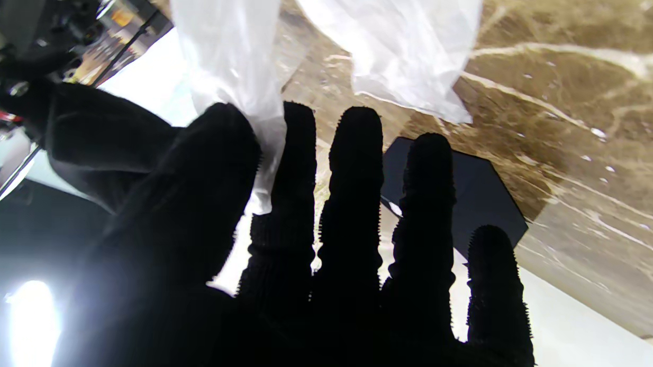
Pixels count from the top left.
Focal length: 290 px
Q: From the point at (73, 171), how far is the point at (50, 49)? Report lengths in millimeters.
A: 65 mm
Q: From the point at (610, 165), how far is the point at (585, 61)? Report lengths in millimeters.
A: 73 mm
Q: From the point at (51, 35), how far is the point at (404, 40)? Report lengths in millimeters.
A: 195 mm
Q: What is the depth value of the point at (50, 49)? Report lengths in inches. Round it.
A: 6 in
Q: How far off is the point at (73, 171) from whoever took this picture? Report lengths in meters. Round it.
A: 0.16 m
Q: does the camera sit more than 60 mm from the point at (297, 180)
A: Yes
